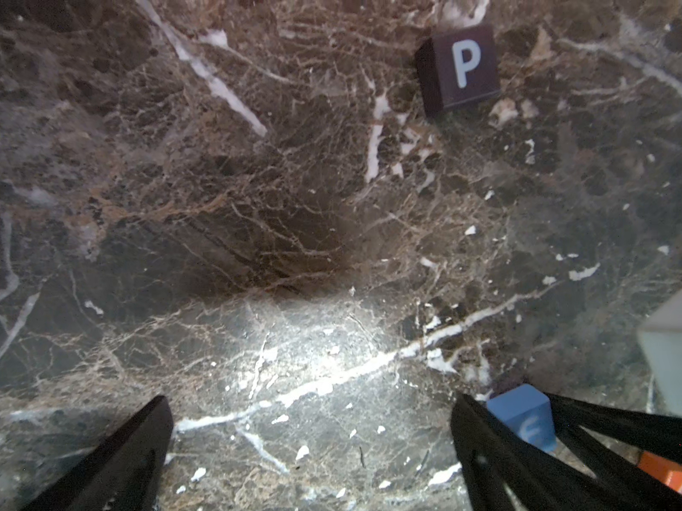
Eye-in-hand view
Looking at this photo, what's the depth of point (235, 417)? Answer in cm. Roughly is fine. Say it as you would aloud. Fourteen centimetres.
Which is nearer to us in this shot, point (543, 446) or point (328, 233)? Point (328, 233).
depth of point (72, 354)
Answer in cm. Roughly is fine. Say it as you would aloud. Twelve centimetres.
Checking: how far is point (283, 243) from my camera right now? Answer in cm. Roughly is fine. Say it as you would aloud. Fourteen centimetres.
